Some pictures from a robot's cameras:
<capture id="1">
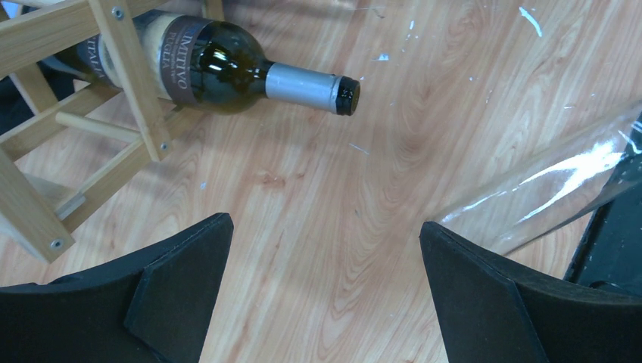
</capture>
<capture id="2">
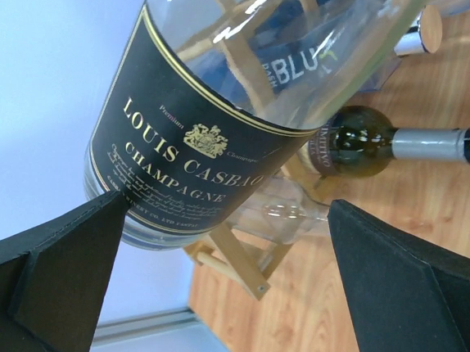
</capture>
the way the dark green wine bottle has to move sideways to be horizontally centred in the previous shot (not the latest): right.
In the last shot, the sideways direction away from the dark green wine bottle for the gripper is left.
